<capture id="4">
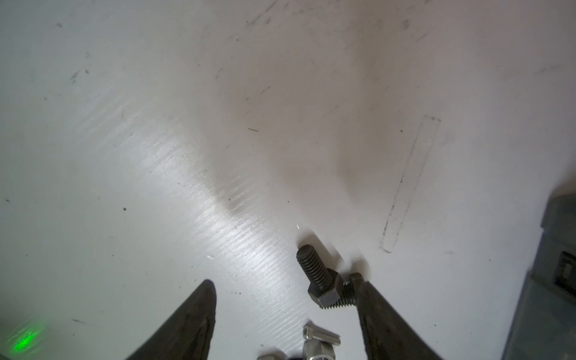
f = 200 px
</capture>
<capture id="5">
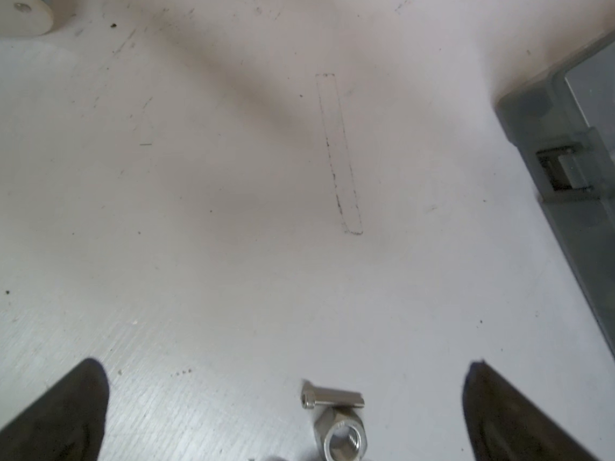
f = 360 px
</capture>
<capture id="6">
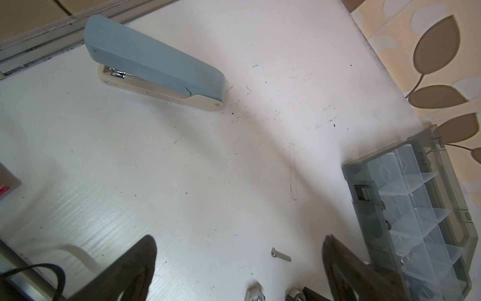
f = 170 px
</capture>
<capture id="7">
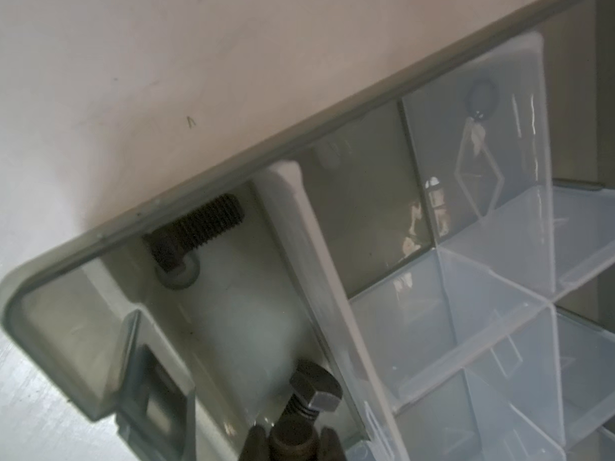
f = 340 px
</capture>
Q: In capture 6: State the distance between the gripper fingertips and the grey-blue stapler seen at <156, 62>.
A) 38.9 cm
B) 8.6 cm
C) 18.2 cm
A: C
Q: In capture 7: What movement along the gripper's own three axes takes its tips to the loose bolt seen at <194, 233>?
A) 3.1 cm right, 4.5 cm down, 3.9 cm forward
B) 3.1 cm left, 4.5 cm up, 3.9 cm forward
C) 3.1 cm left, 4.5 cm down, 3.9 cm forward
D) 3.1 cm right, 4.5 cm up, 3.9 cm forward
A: B
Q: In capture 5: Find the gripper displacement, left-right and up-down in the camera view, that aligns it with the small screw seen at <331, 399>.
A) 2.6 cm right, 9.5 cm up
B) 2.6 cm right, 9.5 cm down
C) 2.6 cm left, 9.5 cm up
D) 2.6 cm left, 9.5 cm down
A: B
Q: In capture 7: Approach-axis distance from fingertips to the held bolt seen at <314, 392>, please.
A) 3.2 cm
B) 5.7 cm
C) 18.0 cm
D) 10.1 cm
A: A
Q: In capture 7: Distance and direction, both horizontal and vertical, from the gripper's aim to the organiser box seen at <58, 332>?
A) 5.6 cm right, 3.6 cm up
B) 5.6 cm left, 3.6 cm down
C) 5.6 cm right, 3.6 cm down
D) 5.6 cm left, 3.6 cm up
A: D
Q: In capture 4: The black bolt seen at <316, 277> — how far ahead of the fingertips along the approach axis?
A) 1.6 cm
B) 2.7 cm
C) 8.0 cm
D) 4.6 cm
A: B
